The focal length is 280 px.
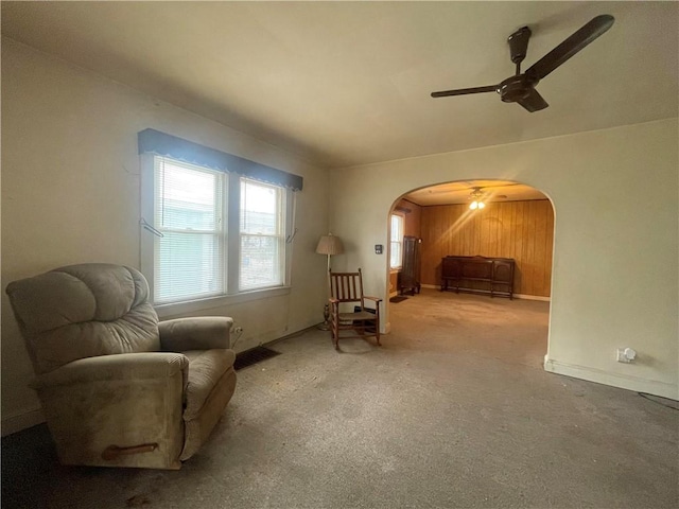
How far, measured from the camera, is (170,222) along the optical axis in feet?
8.36

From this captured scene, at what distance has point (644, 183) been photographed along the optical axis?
2.59 metres

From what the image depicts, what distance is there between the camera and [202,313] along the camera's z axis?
9.16ft

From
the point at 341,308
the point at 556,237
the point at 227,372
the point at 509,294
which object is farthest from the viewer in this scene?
the point at 509,294

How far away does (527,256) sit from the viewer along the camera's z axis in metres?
6.86

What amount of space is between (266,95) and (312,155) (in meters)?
1.53

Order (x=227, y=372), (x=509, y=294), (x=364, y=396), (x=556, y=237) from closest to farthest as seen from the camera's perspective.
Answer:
(x=227, y=372)
(x=364, y=396)
(x=556, y=237)
(x=509, y=294)

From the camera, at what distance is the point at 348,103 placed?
2.36 metres

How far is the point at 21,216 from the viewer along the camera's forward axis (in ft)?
5.87

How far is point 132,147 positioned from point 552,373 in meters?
4.51

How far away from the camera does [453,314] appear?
5254mm

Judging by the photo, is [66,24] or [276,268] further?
[276,268]

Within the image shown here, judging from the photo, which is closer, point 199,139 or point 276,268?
point 199,139

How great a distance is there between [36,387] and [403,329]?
388 centimetres

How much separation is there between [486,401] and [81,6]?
3.74m

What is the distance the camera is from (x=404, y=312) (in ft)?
17.8

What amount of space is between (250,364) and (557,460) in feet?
8.47

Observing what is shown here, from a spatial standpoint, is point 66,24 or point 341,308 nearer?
point 66,24

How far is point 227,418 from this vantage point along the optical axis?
2.02 meters

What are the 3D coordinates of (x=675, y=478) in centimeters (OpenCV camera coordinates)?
(191, 128, 158)

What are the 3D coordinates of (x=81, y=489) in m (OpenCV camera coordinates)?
(-1.32, 1.20, 1.42)

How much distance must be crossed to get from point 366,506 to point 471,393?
4.92ft

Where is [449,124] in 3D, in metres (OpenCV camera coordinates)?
(1.08, -1.28, 2.73)
